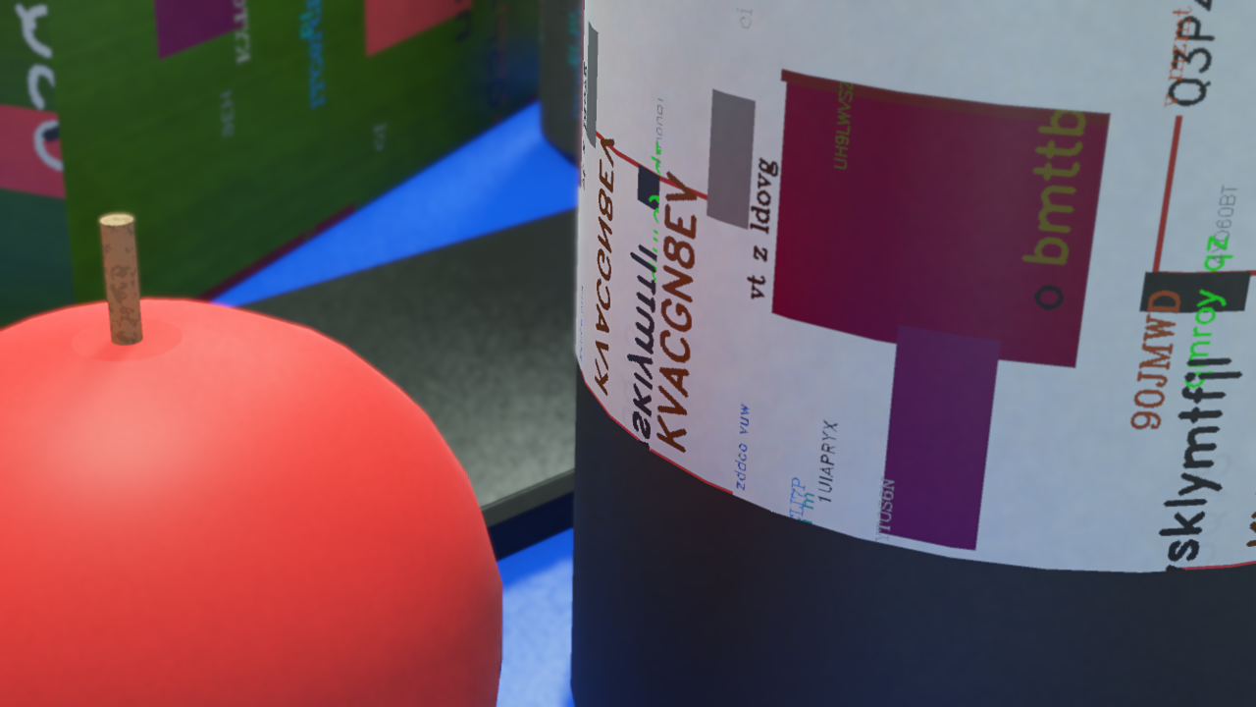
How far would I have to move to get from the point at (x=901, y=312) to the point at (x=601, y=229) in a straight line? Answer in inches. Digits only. 1.4
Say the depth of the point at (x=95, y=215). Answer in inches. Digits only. 10.5
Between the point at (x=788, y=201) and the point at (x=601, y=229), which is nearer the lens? point at (x=788, y=201)
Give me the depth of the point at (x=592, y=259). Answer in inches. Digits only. 6.9
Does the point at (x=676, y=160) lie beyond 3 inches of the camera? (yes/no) Yes
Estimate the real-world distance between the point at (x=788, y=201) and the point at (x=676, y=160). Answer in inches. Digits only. 0.5
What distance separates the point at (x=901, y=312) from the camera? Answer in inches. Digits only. 5.7
